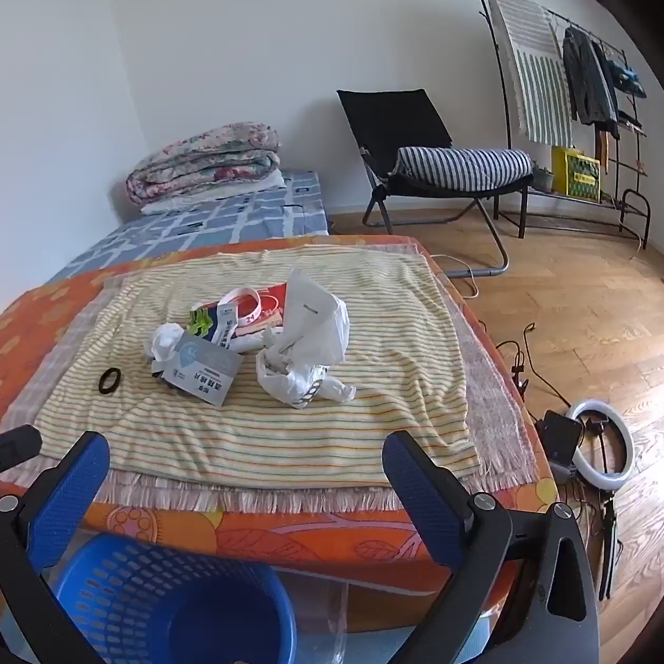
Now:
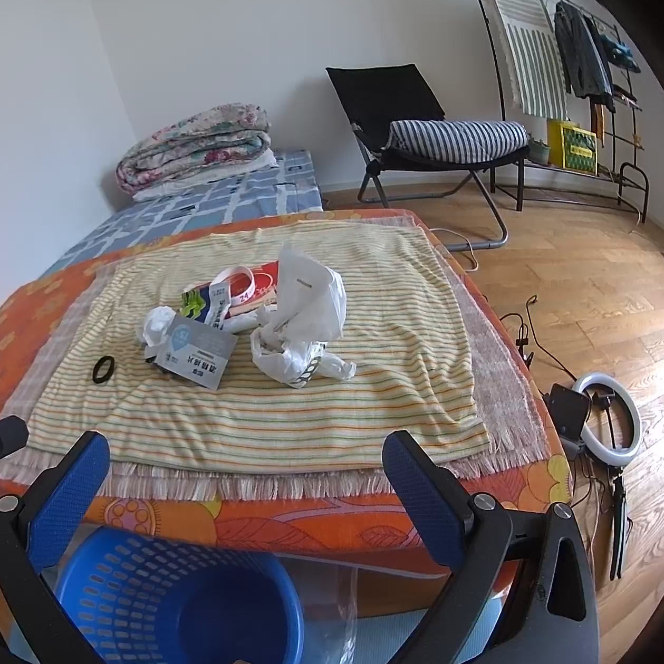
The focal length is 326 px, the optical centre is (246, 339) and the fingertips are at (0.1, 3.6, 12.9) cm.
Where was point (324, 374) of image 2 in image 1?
[324, 396]
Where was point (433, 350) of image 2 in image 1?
[429, 376]
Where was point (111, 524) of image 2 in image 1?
[113, 530]
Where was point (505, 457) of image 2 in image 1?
[494, 479]
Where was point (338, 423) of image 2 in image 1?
[336, 443]
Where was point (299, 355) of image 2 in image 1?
[302, 377]
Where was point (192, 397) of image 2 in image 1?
[197, 413]
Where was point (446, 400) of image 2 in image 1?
[440, 424]
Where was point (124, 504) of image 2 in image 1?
[127, 512]
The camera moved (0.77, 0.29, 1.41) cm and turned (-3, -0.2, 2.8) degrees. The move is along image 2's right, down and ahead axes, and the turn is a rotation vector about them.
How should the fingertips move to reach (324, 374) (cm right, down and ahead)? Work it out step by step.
Same point in image 1: (324, 396)
Lens distortion: small
Without the rotation = (324, 396) rotated by (3, 0.2, -2.8) degrees = (327, 375)
Shift in x = 327 - 324 = 3 px, too small to triangulate
Estimated depth ≈ 29.3 cm
Right of the camera ≈ 7.1 cm
Down from the camera ≈ 3.3 cm
Offset = (right, down, depth) - fingertips = (7.1, 3.3, 29.3) - (0.1, 3.6, 12.9) = (7.0, -0.3, 16.4) cm
Is that point where the fingertips would close? no
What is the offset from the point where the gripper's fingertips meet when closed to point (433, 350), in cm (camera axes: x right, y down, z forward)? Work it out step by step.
Same point in image 1: (429, 376)
Lens distortion: too large to triangulate
Estimated depth ≈ 28.4 cm
Right of the camera ≈ 18.5 cm
Down from the camera ≈ 1.1 cm
Offset = (right, down, depth) - fingertips = (18.5, 1.1, 28.4) - (0.1, 3.6, 12.9) = (18.4, -2.5, 15.5) cm
Is that point where the fingertips would close? no
